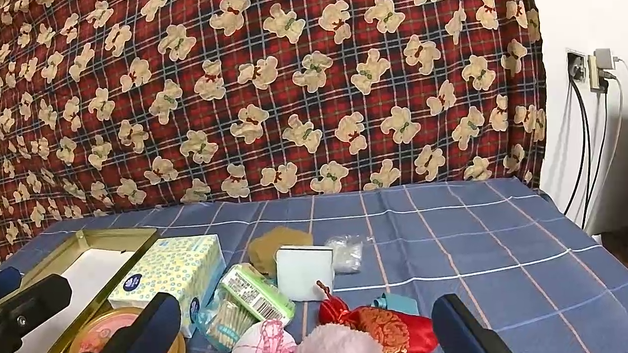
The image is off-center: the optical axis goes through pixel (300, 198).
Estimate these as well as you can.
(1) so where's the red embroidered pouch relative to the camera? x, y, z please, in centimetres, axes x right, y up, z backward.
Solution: (6.9, -9.3, -19.6)
